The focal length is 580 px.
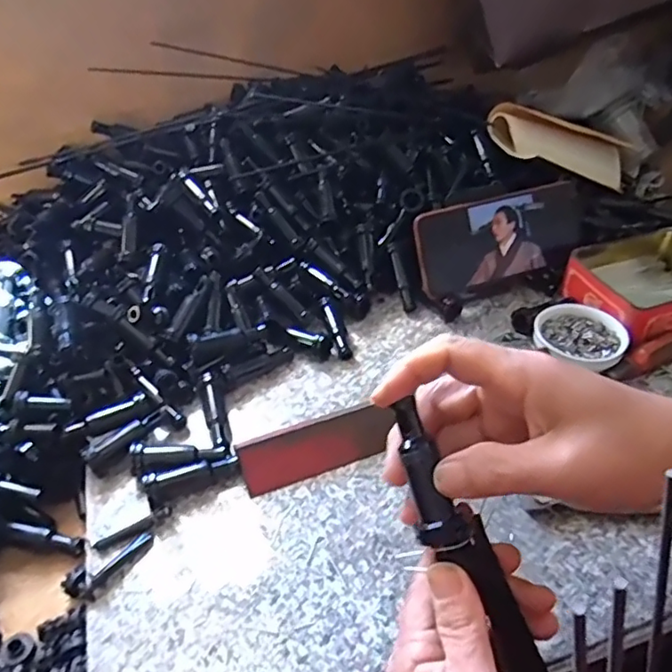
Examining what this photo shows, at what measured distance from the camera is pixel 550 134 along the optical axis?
64.2 cm

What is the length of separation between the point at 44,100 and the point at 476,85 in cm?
51.3

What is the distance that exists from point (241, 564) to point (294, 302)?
0.244m

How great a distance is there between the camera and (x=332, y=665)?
324 millimetres

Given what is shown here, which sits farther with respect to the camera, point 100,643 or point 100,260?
point 100,260

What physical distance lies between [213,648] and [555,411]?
237 mm

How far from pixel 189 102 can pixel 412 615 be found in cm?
59.2

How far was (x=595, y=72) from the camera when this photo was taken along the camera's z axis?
725mm

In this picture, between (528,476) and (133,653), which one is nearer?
(528,476)

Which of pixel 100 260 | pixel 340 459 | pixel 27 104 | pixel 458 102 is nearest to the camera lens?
pixel 340 459

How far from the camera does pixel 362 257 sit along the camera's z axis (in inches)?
22.15

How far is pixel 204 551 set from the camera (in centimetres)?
37.8

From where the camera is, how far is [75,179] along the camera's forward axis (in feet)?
2.026

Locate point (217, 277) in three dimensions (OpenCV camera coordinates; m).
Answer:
(-0.106, -0.052, 0.522)

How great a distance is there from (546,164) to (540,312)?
180 mm

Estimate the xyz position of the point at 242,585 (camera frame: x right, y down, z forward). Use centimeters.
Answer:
(-5.8, 15.4, 36.1)

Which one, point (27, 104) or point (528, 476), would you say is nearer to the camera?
point (528, 476)

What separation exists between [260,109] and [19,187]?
0.283m

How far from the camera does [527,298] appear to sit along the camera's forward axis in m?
0.580

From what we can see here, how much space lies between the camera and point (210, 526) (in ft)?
1.287

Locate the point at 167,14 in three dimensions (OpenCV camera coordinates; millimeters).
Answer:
(-174, -331, 601)

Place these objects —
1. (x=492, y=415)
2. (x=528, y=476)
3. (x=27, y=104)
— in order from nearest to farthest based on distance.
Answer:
1. (x=528, y=476)
2. (x=492, y=415)
3. (x=27, y=104)

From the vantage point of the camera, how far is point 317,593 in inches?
13.98
